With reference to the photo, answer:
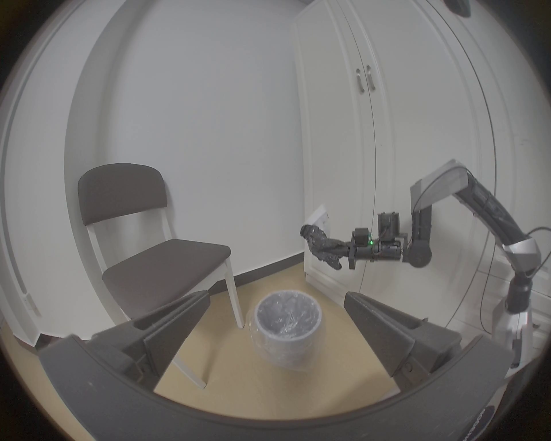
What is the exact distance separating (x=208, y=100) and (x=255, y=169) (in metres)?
0.478

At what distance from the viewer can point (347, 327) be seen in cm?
58.0

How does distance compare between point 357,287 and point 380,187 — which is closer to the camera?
point 380,187

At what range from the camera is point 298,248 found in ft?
3.832

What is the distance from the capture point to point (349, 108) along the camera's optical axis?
461mm

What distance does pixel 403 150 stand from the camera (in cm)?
34.8

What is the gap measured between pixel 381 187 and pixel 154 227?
1012mm

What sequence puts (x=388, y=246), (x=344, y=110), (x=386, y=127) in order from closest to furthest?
(x=388, y=246)
(x=386, y=127)
(x=344, y=110)

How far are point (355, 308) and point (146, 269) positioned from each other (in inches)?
21.47

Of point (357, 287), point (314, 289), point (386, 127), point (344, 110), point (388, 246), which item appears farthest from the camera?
point (314, 289)

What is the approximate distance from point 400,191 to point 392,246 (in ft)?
0.714

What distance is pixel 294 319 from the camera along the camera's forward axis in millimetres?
544

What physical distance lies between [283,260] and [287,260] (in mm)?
32

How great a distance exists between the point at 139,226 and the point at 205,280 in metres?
0.523

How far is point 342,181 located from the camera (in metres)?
0.589

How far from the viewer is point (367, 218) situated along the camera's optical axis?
1.688 feet

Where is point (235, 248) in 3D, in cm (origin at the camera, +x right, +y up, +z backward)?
(-24.7, -16.7, -89.3)

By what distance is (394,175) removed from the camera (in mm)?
396

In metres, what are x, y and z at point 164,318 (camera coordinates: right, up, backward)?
(-0.053, -0.046, -0.053)

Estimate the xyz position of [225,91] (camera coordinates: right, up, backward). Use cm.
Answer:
(-28.6, 73.7, -64.8)

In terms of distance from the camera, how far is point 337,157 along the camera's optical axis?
22.95 inches

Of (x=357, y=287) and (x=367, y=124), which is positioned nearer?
(x=367, y=124)

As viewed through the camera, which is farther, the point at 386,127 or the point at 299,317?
the point at 299,317
